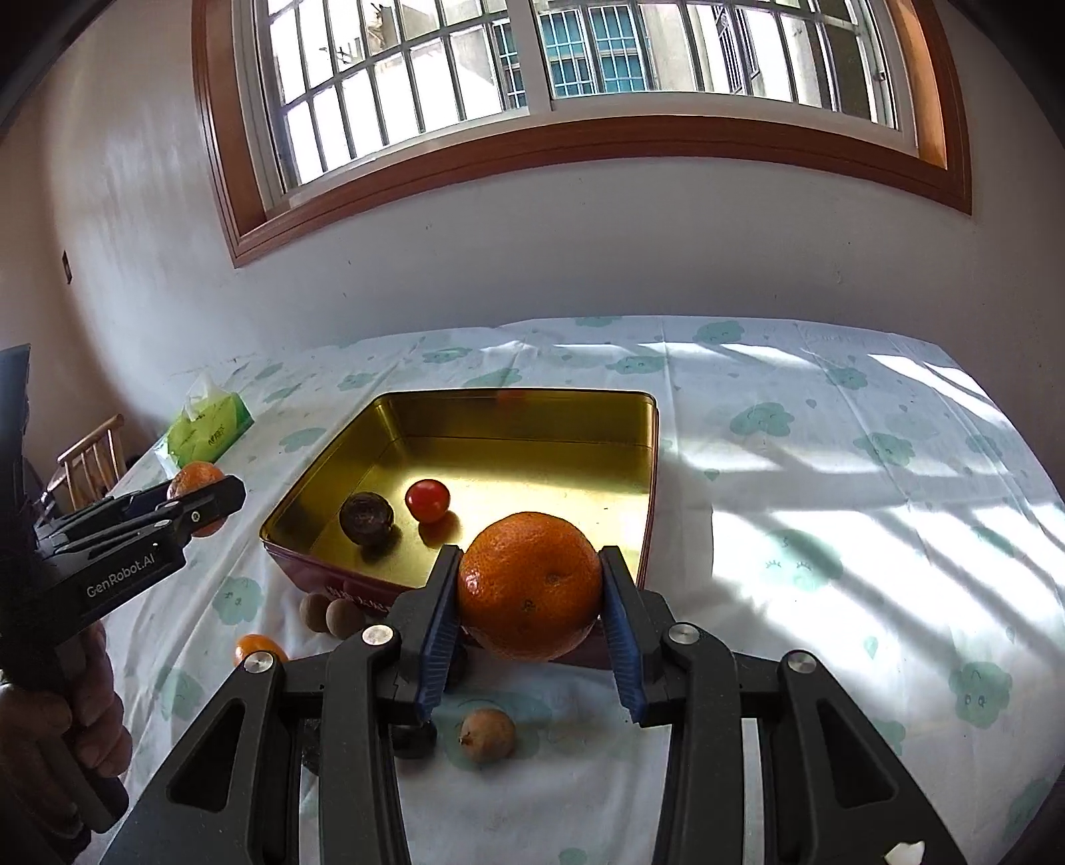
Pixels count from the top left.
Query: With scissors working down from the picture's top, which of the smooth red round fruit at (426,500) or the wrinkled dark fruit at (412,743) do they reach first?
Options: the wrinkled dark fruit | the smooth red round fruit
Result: the smooth red round fruit
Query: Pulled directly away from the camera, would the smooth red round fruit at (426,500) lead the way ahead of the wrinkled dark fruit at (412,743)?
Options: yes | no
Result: yes
